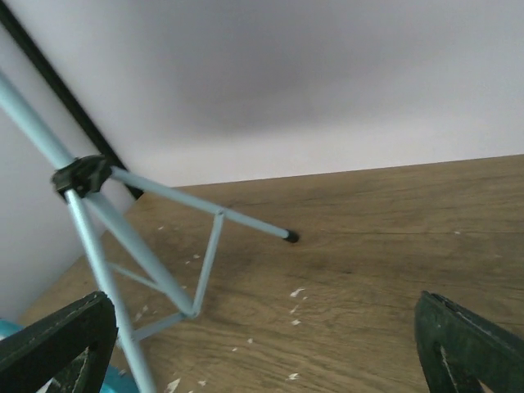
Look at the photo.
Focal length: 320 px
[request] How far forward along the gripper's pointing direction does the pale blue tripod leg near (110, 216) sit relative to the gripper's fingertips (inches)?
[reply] 8.9 in.
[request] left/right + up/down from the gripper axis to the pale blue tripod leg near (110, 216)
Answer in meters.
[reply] Left 0.166 m and down 0.092 m.
